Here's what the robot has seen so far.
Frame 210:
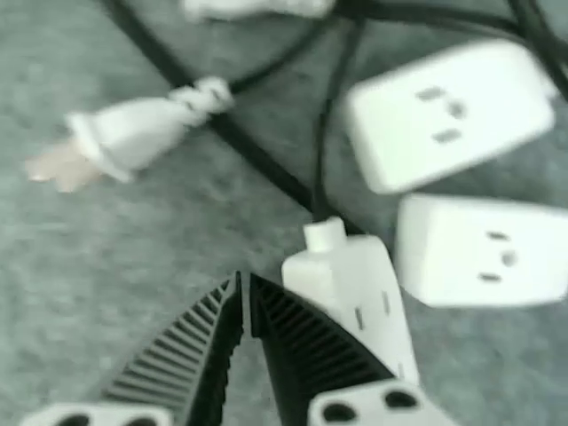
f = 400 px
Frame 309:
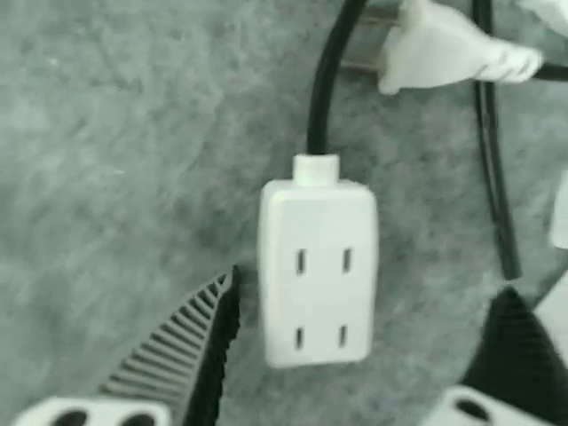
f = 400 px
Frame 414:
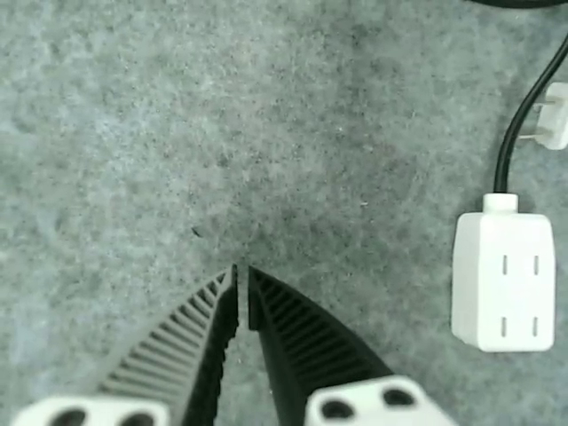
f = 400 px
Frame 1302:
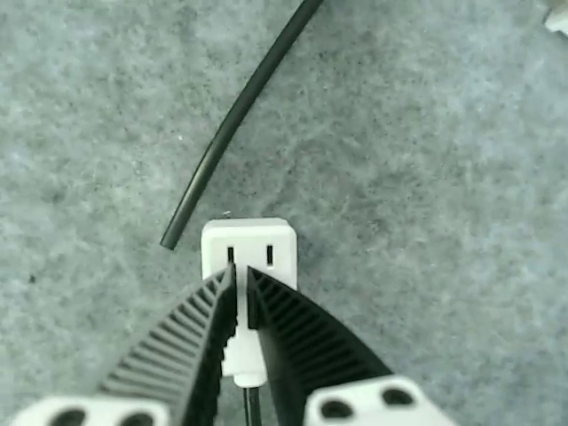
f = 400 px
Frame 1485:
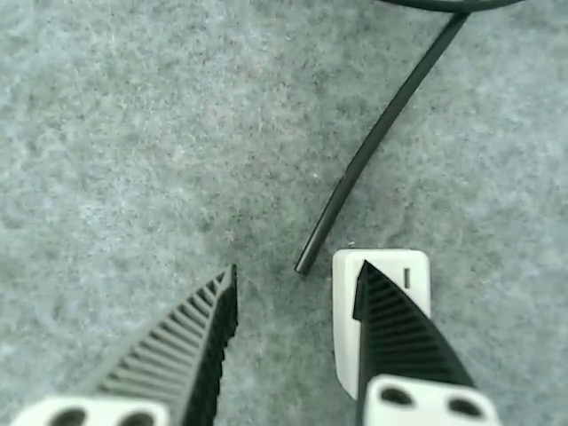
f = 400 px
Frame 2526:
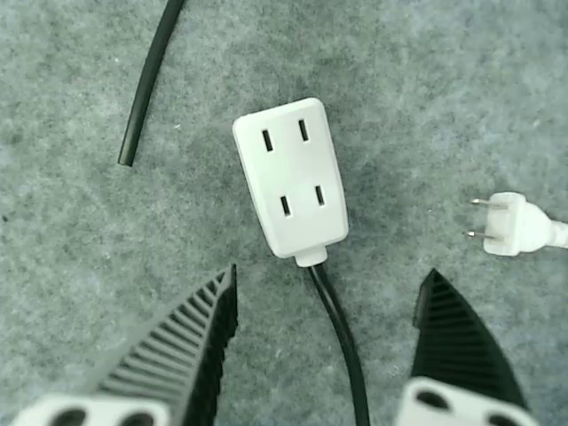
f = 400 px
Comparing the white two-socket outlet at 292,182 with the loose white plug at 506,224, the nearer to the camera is the white two-socket outlet.
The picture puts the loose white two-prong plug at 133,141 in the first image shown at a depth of 10.4 cm.
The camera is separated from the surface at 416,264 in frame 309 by 13.1 cm.
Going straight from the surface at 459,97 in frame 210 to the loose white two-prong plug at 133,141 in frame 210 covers 8.6 cm.
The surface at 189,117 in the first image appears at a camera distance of 10.9 cm.
